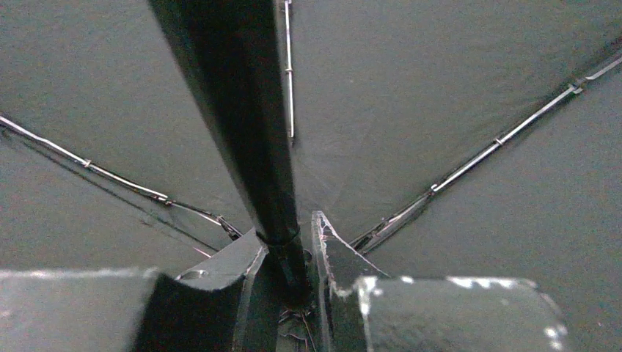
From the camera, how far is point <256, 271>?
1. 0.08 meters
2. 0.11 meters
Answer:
1
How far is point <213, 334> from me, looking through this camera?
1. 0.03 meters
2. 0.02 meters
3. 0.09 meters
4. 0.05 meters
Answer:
4
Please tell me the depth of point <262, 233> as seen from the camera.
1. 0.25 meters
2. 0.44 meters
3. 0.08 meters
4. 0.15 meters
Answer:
3
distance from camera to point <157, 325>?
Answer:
0.03 meters
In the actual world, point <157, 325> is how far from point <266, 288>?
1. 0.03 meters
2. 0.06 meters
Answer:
2
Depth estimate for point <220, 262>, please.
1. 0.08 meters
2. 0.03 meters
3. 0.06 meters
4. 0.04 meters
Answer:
1
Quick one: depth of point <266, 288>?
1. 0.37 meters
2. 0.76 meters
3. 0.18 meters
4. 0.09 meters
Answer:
4
